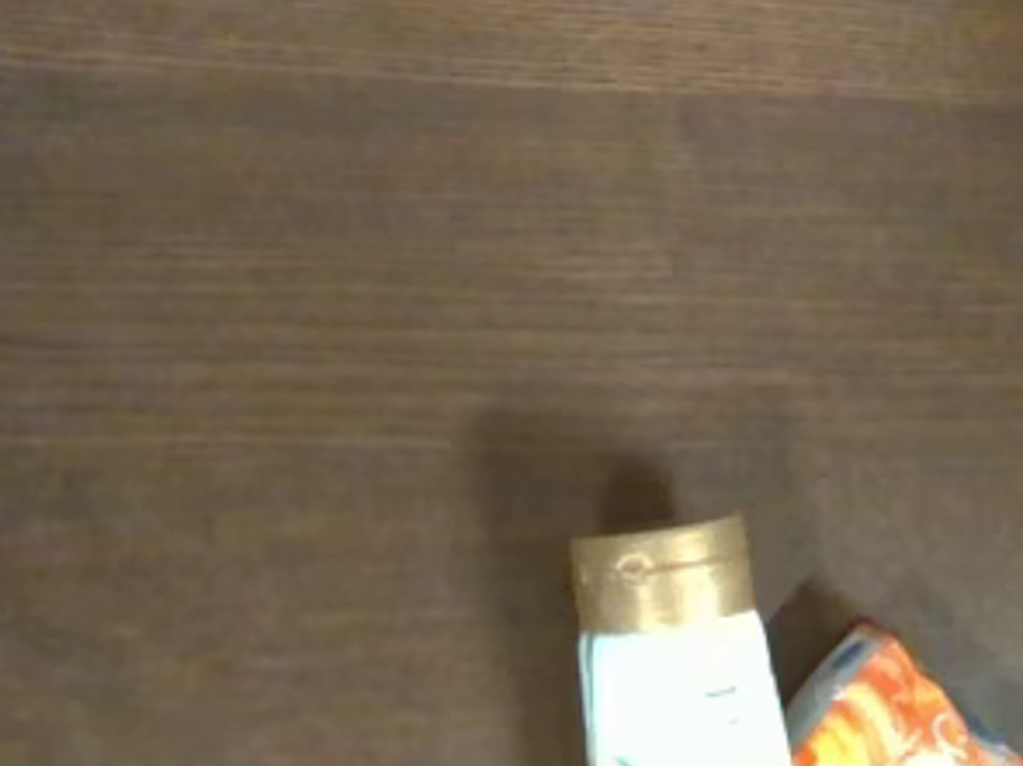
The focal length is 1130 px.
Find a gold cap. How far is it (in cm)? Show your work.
Pixel: (660, 580)
Endpoints: (577, 590), (746, 566)
Span in the image = sqrt((746 - 577)**2 + (590 - 566)**2) = 171 px
True span ~ 4.4 cm
Distance from the camera = focal length * true span / span in the image = 1130 * 4.4 / 171 = 29.1 cm
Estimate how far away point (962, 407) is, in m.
0.356
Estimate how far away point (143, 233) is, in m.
0.300
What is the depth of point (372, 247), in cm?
31.4
